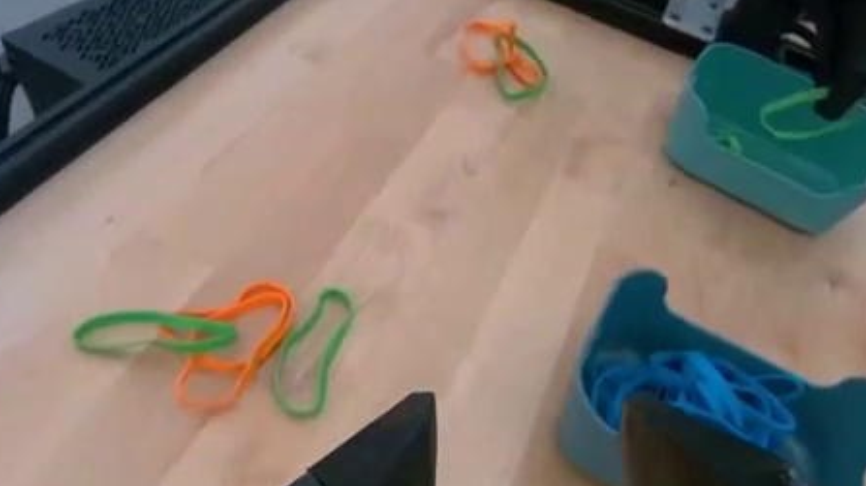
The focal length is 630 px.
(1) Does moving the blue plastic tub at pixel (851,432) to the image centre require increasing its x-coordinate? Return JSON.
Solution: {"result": "no"}
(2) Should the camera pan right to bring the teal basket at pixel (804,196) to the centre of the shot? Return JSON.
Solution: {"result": "yes"}
